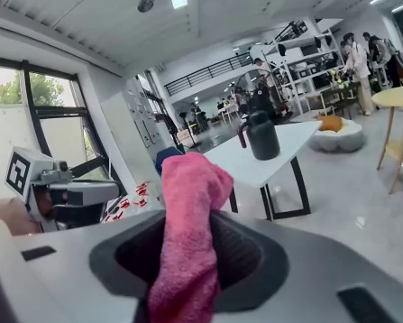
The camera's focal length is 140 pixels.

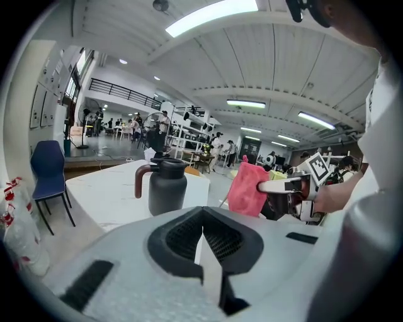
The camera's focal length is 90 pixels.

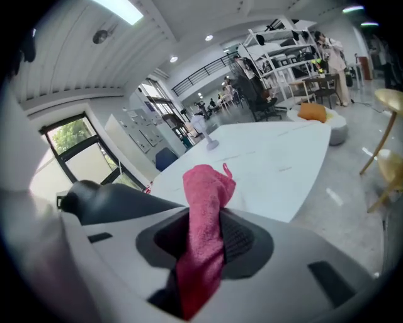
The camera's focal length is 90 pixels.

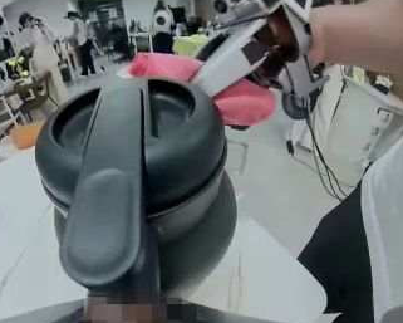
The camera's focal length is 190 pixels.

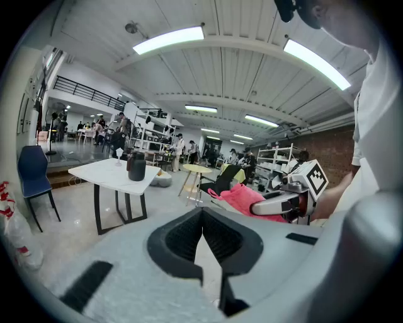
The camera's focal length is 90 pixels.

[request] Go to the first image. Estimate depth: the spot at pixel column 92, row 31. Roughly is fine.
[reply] 3 ft
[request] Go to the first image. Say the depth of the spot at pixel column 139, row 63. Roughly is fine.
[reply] 8 ft
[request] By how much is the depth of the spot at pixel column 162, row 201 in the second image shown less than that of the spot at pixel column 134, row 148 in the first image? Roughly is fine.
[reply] 5 ft
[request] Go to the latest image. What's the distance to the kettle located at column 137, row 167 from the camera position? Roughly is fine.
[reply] 2 ft
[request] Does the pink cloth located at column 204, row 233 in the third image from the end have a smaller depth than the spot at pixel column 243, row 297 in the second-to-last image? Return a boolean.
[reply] True
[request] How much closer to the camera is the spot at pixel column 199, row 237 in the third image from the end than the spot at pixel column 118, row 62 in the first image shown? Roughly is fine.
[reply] 7 ft
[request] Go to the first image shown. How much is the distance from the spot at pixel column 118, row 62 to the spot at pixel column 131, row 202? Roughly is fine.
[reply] 10 ft
